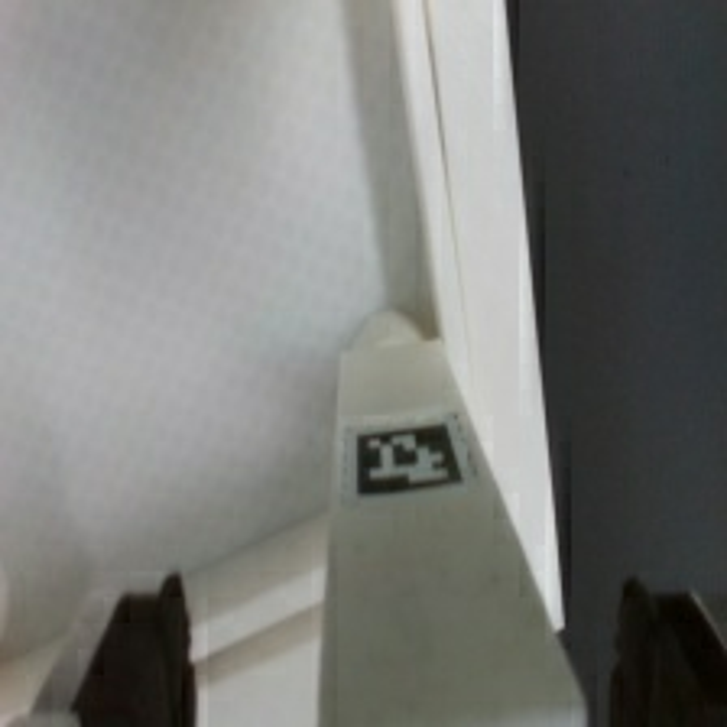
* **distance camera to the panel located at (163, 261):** 18 cm.
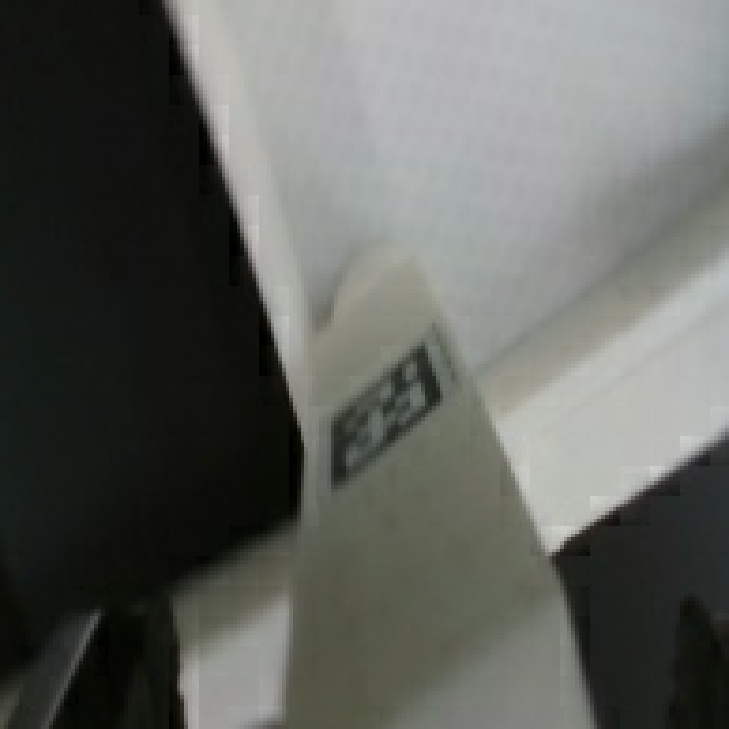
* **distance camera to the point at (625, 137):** 18 cm.
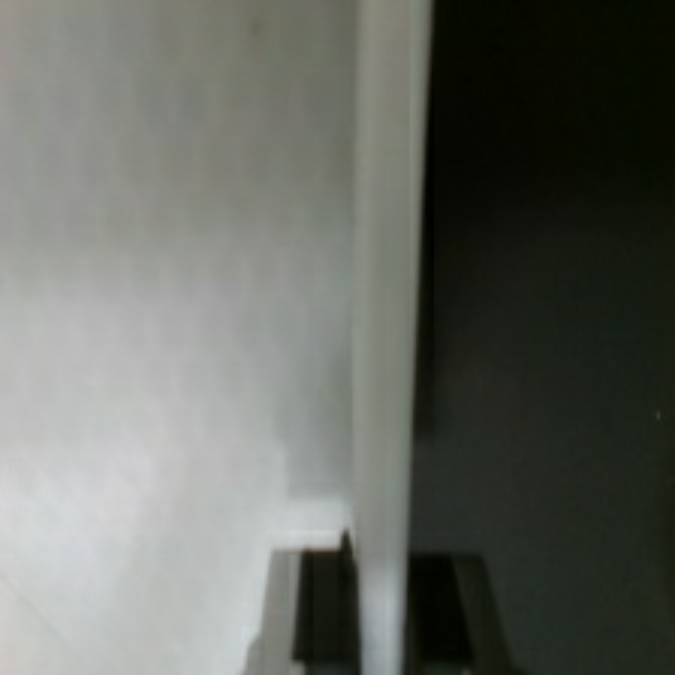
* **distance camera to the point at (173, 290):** 10 cm.
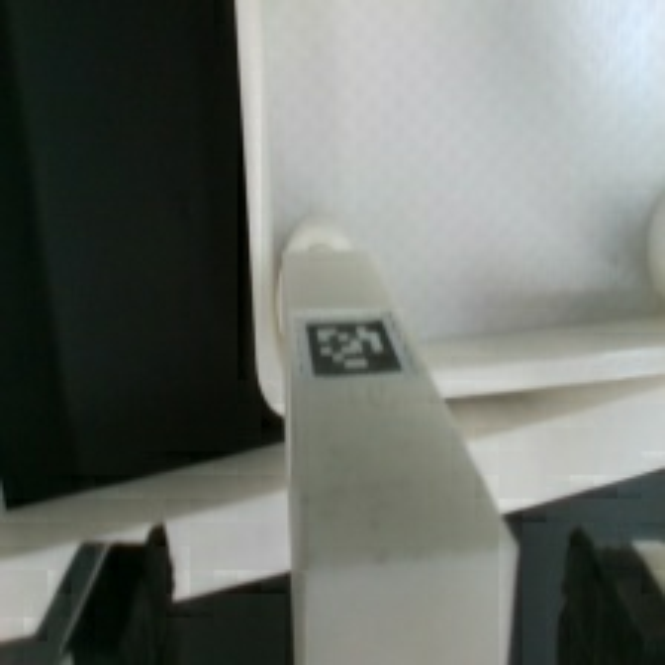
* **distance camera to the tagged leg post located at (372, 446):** 8 cm.
